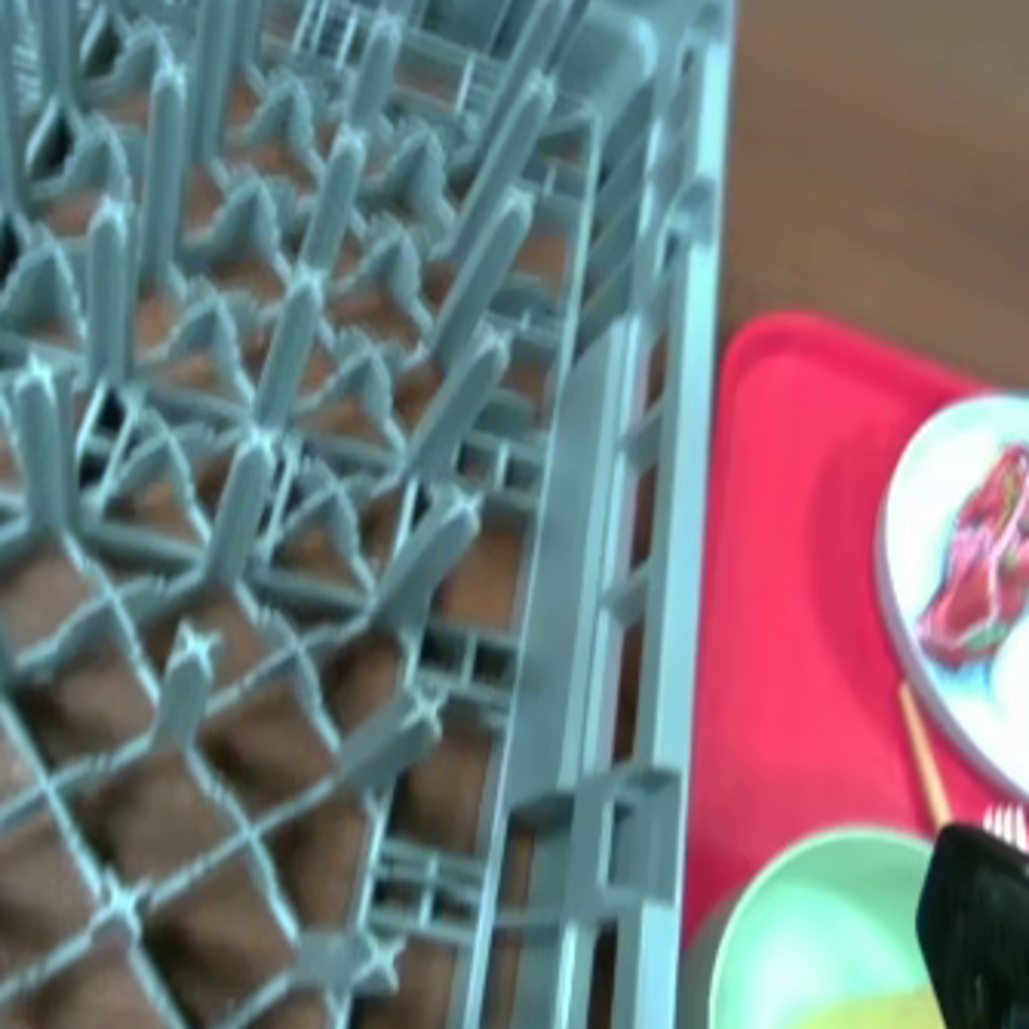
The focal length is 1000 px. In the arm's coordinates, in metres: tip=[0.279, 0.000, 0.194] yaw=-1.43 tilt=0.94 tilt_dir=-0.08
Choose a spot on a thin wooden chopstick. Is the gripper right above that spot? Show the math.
Thin wooden chopstick: pixel (910, 704)
Going straight down, the gripper lands at: (222, 958)
Error right in the image ≈ 0.245 m
Error up in the image ≈ 0.092 m
Image right, in the arm's axes = (cos(yaw), sin(yaw)) = (cos(-1.43), sin(-1.43)) = (0.140, -0.990)
Image up, in the arm's axes = (-sin(yaw), cos(yaw)) = (0.990, 0.140)
Move = error right × image right + error up × image up = 0.245 × (0.140, -0.990) + 0.092 × (0.990, 0.140) = (0.125, -0.230) m
Goal = tip + move = (0.279, 0.000) + (0.125, -0.230) = (0.404, -0.230) m
Distance to move = √(0.125² + (-0.230)²) = 0.262 m
Lined up (within 0.02 m)? 0.262 ≥ 0.02, so no
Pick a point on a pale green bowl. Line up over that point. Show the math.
Pale green bowl: pixel (806, 944)
Going straight down, the gripper lands at: (222, 958)
Error right in the image ≈ 0.184 m
Error up in the image ≈ 0.007 m
Image right, in the arm's axes = (cos(yaw), sin(yaw)) = (cos(-1.43), sin(-1.43)) = (0.140, -0.990)
Image up, in the arm's axes = (-sin(yaw), cos(yaw)) = (0.990, 0.140)
Move = error right × image right + error up × image up = 0.184 × (0.140, -0.990) + 0.007 × (0.990, 0.140) = (0.033, -0.181) m
Goal = tip + move = (0.279, 0.000) + (0.033, -0.181) = (0.312, -0.181) m
Distance to move = √(0.033² + (-0.181)²) = 0.184 m
Lined up already (within 0.02 m)? 0.184 ≥ 0.02, so no
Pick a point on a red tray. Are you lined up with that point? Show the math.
Red tray: pixel (827, 397)
Going straight down, the gripper lands at: (222, 958)
Error right in the image ≈ 0.234 m
Error up in the image ≈ 0.226 m
Image right, in the arm's axes = (cos(yaw), sin(yaw)) = (cos(-1.43), sin(-1.43)) = (0.140, -0.990)
Image up, in the arm's axes = (-sin(yaw), cos(yaw)) = (0.990, 0.140)
Move = error right × image right + error up × image up = 0.234 × (0.140, -0.990) + 0.226 × (0.990, 0.140) = (0.257, -0.200) m
Goal = tip + move = (0.279, 0.000) + (0.257, -0.200) = (0.536, -0.200) m
Distance to move = √(0.257² + (-0.200)²) = 0.326 m
Lined up (within 0.02 m)? 0.326 ≥ 0.02, so no
